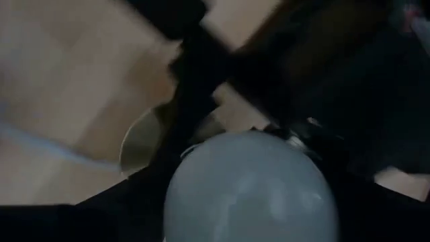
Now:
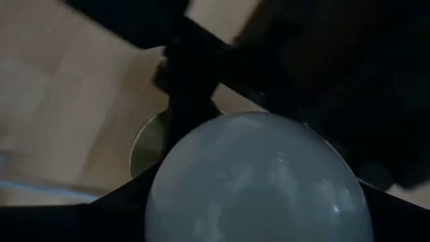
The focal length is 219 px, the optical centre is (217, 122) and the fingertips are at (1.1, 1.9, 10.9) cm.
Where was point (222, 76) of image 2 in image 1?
[227, 77]
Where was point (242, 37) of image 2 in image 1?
[253, 41]
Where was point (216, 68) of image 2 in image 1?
[223, 70]
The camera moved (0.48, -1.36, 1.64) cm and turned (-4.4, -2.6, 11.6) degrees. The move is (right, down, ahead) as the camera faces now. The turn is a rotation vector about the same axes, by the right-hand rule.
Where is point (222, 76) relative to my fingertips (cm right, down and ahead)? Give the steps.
In image 1: (227, 77)
Lens distortion: small
Corrected for the turn = (227, 77) rotated by (4.4, 2.6, -11.6) degrees = (226, 57)
Disparity in y = 57 − 76 = -19 px
Pixels from centre = 57 − 122 = -65 px
Depth = (focal length × move down − pixels from centre × move ahead) / disparity = (219 × (-1.36) − (-65) × 1.64) / (-19) = (-297.84 − (-106.6)) / (-19) = -191.24 / (-19) = 10.1 cm
Right of the camera = (x − centre x) × depth / focal length = (222 − 217) × 10.1 / 219 = 0.2 cm
Down from the camera = (y − centre y) × depth / focal length = (76 − 122) × 10.1 / 219 = -2.1 cm
Offset = (right, down, depth) − fingertips = (0.2, -2.1, 10.1) − (1.1, 1.9, 10.9) = (-0.9, -4.0, -0.8) cm
Would the fingertips close on that exact spot? no
